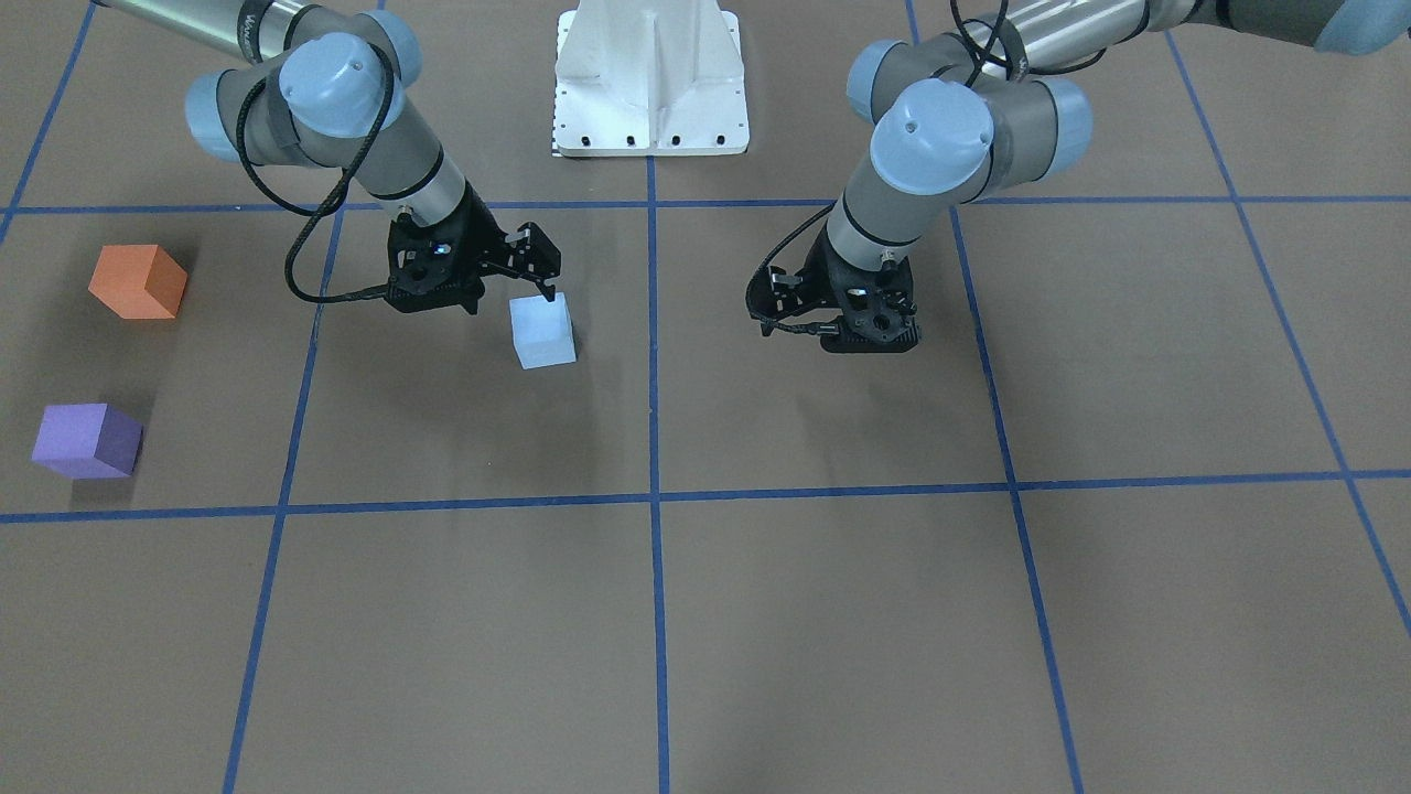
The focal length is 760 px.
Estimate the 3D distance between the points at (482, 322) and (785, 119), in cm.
50.9
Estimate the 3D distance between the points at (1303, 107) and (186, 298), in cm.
155.2
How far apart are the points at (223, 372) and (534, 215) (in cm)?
40.5
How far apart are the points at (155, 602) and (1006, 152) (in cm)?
89.5
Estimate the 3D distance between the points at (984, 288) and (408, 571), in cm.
75.8
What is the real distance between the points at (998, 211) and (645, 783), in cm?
81.9
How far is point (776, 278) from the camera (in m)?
0.72
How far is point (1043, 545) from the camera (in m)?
0.84
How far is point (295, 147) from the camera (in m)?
0.60
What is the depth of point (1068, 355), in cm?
93.1
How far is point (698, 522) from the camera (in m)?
0.82
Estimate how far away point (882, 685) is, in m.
0.76
